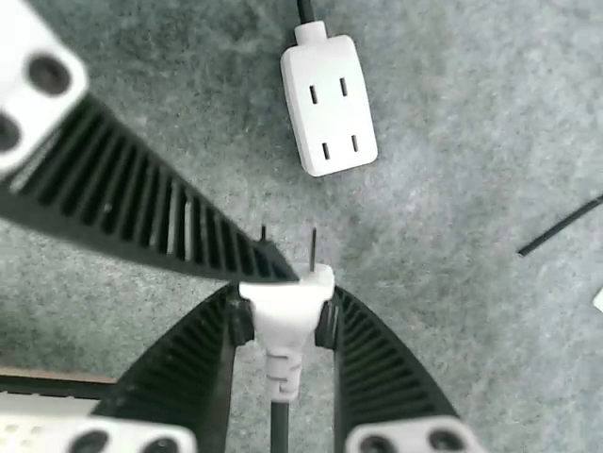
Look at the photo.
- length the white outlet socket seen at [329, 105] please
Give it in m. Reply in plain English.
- The estimate for the length of the white outlet socket seen at [329, 105] is 0.056 m.
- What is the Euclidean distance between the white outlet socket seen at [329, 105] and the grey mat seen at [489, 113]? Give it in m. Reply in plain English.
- The straight-line distance between the white outlet socket seen at [329, 105] and the grey mat seen at [489, 113] is 0.078 m.
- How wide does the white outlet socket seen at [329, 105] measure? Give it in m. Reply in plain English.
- The estimated width of the white outlet socket seen at [329, 105] is 0.031 m.
